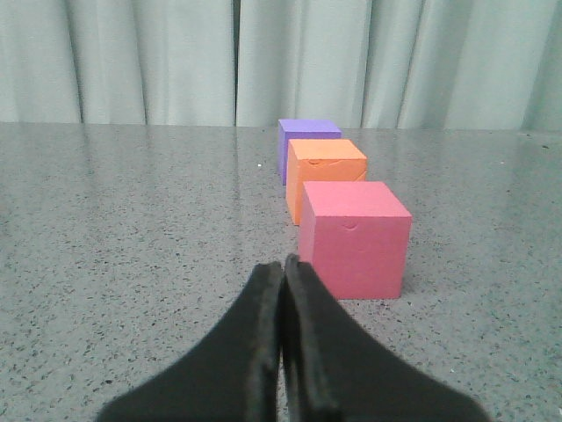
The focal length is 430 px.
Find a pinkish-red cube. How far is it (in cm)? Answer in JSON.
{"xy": [354, 233], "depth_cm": 26.0}
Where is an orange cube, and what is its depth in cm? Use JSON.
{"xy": [314, 160], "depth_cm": 35.2}
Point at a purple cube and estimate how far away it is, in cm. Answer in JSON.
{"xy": [291, 127], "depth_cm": 45.7}
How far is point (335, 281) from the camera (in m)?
0.27
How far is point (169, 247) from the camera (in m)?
0.33
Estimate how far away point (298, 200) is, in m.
0.36
